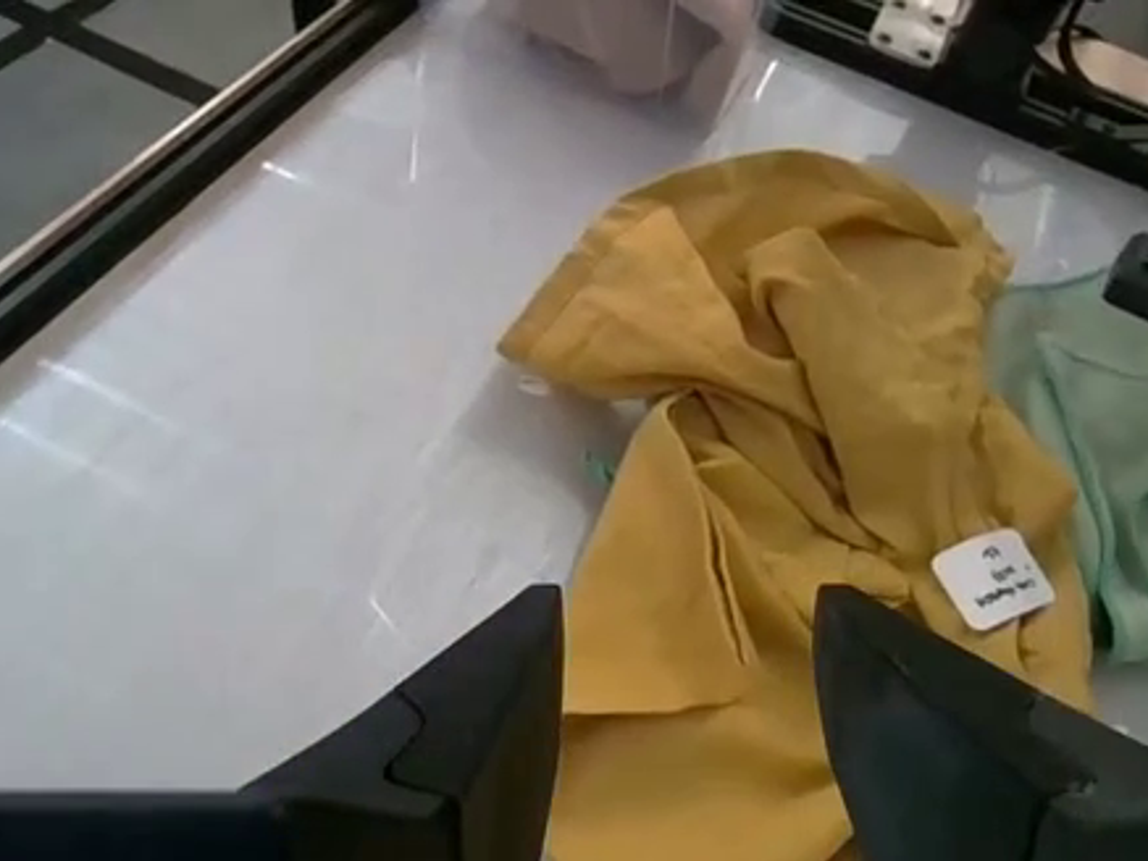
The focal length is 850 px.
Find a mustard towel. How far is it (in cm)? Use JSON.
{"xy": [786, 450], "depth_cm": 34.7}
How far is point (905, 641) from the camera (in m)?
0.09
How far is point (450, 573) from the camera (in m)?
0.36
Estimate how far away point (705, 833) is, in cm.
26.8
